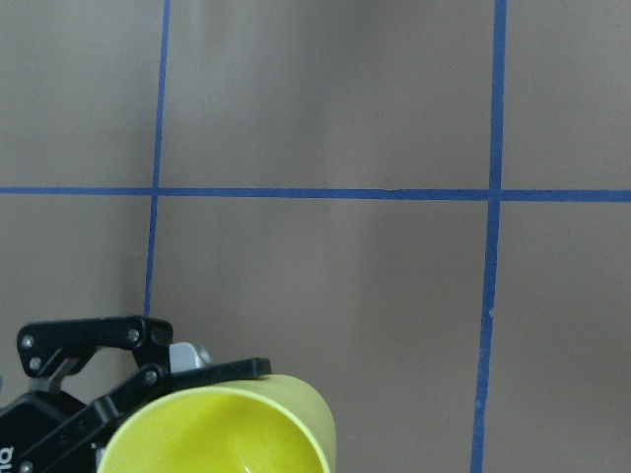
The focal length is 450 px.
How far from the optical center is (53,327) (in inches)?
9.57

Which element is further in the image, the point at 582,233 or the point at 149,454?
the point at 582,233

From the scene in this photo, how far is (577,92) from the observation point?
35.6cm

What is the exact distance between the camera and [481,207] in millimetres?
381

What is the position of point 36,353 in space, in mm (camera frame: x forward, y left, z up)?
(242, 149, -63)

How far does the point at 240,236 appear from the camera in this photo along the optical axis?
468 millimetres

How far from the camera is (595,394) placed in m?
0.35

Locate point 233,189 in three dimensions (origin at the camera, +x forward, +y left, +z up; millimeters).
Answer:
(471, 85, 47)

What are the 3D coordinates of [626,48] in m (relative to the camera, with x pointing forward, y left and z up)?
(0.343, -0.236, 0.142)

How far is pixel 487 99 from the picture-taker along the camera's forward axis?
0.38m

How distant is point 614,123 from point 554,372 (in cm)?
20.0

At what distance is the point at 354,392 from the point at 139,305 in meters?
0.26

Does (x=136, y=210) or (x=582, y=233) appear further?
(x=136, y=210)

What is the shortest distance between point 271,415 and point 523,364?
0.772 ft

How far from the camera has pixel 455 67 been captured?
390 mm

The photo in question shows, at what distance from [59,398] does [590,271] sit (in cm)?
37.1

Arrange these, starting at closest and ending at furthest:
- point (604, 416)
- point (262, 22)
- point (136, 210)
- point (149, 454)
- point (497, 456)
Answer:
point (149, 454) < point (604, 416) < point (497, 456) < point (262, 22) < point (136, 210)

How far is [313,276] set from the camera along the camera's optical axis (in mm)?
438

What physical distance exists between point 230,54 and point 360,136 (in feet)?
0.56

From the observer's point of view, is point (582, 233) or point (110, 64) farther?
point (110, 64)

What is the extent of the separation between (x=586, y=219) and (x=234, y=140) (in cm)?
32.9

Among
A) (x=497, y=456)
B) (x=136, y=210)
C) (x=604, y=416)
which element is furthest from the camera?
(x=136, y=210)

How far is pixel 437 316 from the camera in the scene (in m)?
0.40
